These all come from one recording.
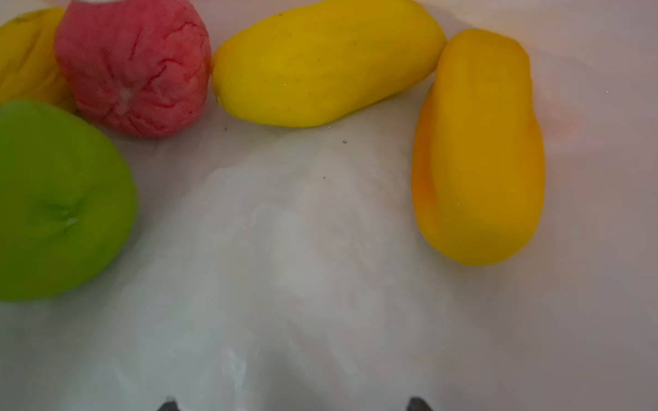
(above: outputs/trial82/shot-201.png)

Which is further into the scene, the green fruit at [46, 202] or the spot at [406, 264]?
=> spot at [406, 264]
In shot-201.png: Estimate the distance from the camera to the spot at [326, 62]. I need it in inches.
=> 7.0
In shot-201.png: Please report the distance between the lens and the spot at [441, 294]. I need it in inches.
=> 6.7
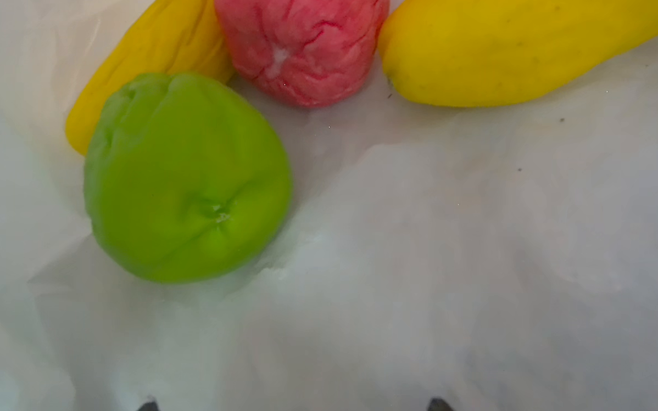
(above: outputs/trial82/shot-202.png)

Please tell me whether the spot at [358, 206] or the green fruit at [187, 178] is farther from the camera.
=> spot at [358, 206]
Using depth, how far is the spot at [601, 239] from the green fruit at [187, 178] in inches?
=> 5.5
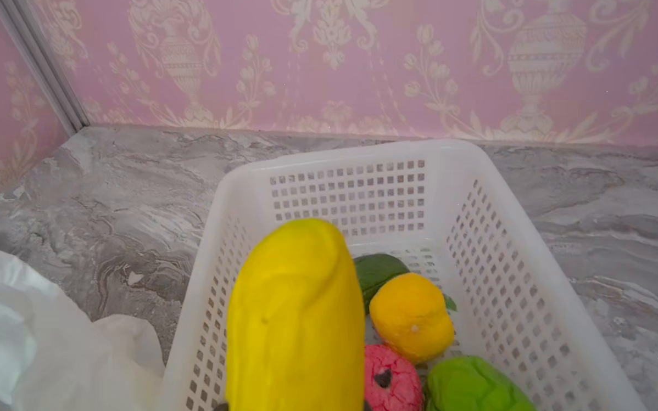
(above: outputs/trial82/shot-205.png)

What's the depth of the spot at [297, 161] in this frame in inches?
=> 15.7
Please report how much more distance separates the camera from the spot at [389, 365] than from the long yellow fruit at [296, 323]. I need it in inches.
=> 7.6
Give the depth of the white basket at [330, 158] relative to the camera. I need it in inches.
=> 15.6
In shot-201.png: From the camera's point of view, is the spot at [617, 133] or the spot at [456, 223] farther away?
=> spot at [617, 133]
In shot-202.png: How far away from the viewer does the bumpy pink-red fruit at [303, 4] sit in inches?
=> 5.2
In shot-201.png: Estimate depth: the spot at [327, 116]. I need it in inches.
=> 7.7
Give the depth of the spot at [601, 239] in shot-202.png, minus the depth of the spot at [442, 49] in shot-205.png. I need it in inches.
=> -15.5
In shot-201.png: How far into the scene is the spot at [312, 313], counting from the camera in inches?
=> 6.3
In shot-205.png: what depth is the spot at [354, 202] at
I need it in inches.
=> 16.3
